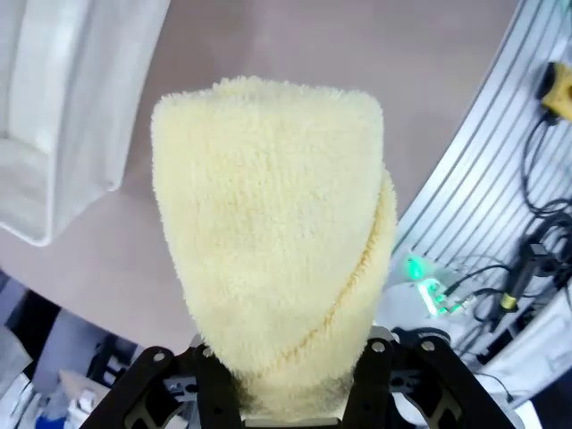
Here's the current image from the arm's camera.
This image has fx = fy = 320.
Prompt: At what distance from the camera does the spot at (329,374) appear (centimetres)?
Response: 9.5

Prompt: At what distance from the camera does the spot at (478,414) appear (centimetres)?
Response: 6.6

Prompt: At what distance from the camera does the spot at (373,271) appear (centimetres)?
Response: 8.8

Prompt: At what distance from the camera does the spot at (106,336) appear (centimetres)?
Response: 192.3

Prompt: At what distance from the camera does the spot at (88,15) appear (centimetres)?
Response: 15.6

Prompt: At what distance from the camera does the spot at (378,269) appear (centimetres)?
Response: 9.0

